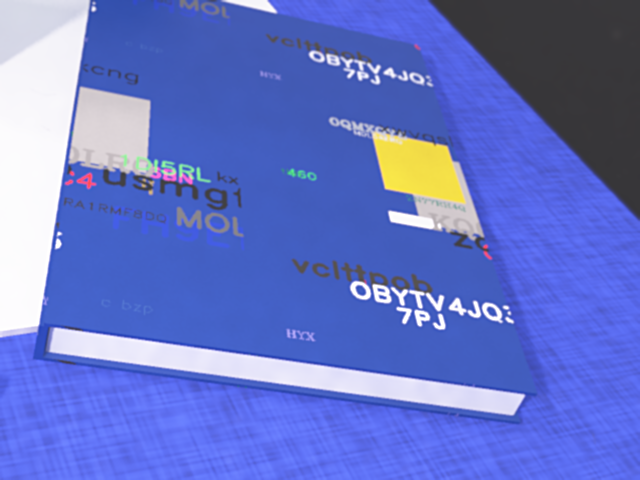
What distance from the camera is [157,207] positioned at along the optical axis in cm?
27.2

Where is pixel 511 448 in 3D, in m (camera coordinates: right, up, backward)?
(0.047, -0.052, -0.262)

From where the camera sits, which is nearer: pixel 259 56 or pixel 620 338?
pixel 620 338

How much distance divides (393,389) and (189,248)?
6.1 centimetres

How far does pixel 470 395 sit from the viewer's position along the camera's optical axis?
0.26m

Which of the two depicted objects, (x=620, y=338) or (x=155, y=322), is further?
(x=620, y=338)

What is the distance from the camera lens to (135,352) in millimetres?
240

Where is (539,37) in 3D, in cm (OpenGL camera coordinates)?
(47.4, 43.7, -228.5)

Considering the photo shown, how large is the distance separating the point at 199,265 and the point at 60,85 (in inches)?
3.84

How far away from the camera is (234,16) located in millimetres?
368

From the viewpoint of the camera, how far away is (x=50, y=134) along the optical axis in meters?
0.30

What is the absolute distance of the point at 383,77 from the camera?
14.38 inches

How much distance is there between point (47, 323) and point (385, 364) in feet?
0.26

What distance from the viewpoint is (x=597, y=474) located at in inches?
10.38

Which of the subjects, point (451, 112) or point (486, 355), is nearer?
point (486, 355)

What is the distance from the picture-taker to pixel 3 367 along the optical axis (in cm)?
23.4

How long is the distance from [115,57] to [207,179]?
62 mm
